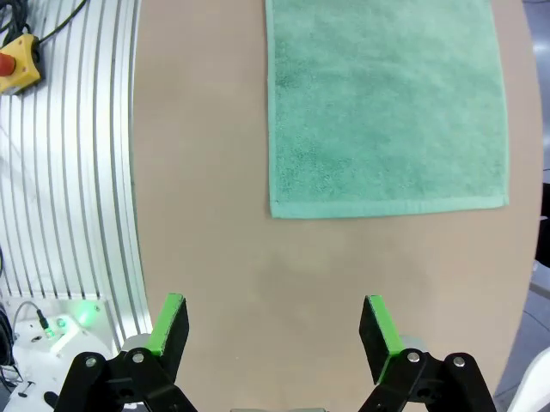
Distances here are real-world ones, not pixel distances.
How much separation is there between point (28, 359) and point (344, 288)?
0.480 metres

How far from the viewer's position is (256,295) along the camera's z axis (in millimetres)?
331

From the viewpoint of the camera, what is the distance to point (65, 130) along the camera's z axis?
1.289 feet

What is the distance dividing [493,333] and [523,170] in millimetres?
273

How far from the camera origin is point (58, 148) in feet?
1.296

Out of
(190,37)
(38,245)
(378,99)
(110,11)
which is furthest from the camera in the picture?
(38,245)

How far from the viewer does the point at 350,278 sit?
34.4cm

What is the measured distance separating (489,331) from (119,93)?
695mm

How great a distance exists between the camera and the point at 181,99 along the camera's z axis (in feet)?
0.949

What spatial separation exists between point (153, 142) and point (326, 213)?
193 millimetres

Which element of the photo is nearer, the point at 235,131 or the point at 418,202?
the point at 235,131

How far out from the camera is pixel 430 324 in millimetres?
375

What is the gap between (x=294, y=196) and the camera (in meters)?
0.320

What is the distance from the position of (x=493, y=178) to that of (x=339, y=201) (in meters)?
0.239

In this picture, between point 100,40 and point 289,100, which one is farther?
point 100,40

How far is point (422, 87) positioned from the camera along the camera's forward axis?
0.322 meters

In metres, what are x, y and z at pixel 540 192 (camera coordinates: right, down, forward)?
(0.433, -0.032, 0.379)

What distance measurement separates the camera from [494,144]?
1.147 feet

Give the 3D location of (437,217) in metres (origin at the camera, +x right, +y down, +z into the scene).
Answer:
(0.199, 0.007, 0.350)

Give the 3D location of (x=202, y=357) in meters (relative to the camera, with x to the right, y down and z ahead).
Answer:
(-0.088, 0.173, 0.335)

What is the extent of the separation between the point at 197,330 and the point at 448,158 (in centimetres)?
36.3

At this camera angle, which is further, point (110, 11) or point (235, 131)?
point (110, 11)

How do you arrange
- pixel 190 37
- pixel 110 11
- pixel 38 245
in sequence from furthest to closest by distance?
pixel 38 245 → pixel 110 11 → pixel 190 37
